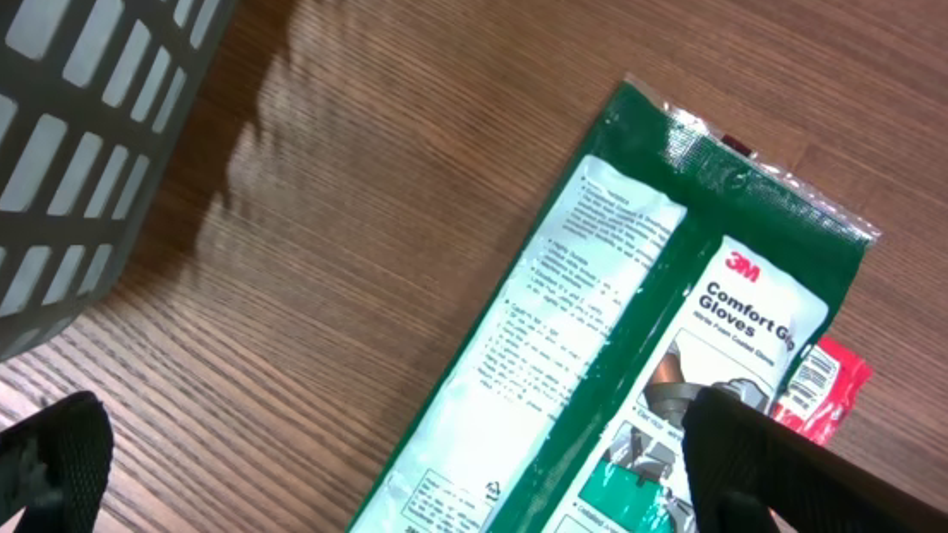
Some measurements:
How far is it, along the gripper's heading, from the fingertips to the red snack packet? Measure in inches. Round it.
5 inches.
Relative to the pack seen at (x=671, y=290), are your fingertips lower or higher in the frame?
Lower.
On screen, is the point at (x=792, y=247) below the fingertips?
No.
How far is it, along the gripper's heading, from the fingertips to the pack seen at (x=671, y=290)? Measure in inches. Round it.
5 inches.
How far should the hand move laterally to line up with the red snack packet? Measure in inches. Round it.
7 inches right.
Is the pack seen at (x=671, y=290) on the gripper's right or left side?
Right.
